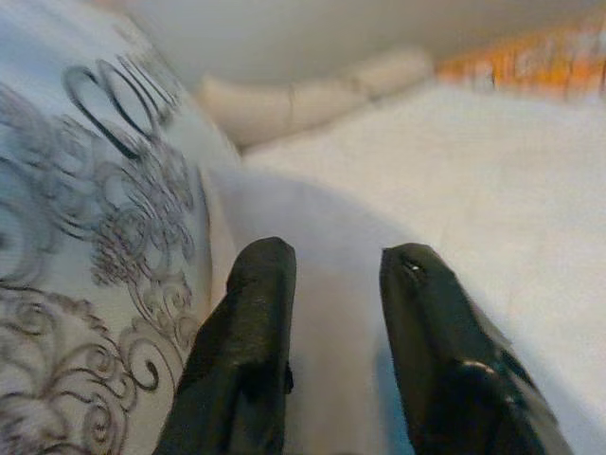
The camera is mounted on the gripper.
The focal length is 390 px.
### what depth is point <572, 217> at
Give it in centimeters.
Close to 50.4 cm.

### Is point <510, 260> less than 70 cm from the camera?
yes

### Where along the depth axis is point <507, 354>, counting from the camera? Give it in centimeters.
Approximately 6.6 cm.

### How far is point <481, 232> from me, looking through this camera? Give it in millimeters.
That's 520 mm.

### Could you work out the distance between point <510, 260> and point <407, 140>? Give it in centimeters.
The distance is about 46.1 cm.

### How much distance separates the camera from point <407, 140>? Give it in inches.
About 33.7 in.

